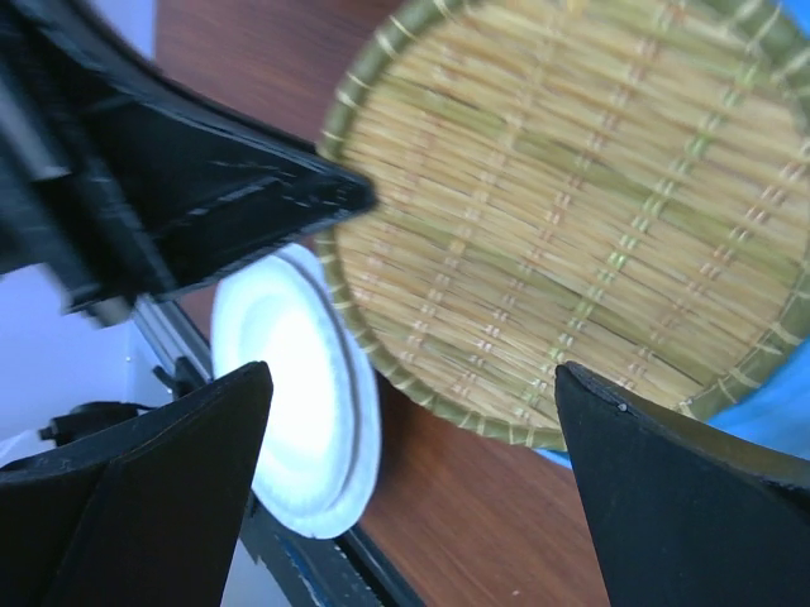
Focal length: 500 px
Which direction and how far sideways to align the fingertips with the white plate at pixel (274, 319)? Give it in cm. About 10.3 cm left, I think.
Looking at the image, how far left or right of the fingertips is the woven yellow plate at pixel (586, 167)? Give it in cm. Close to 7.4 cm right.
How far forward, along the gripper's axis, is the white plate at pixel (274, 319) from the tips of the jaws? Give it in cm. Close to 14.8 cm.
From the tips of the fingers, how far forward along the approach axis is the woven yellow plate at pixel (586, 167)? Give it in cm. The woven yellow plate at pixel (586, 167): 10.0 cm.
